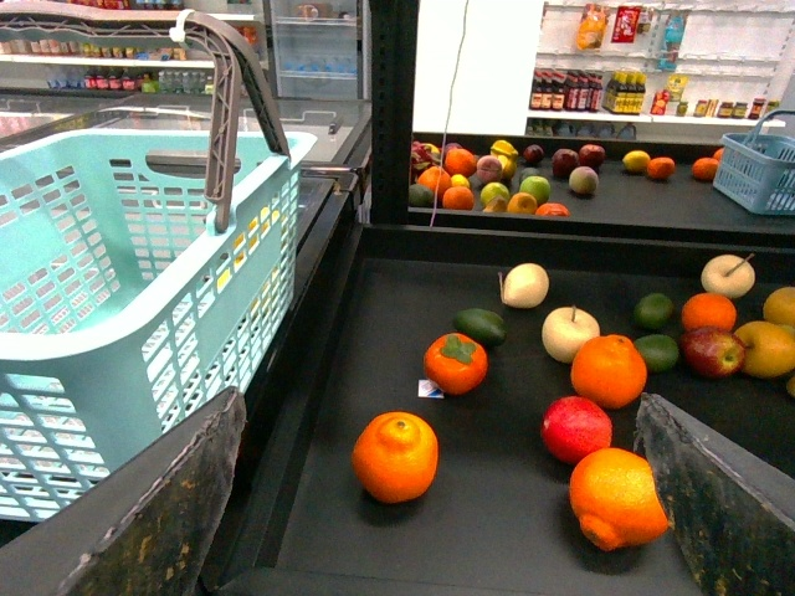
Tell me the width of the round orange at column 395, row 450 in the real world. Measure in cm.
9.1 centimeters.
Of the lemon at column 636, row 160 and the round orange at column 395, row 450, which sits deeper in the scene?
The lemon.
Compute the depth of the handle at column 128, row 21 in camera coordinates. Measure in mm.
299 millimeters.
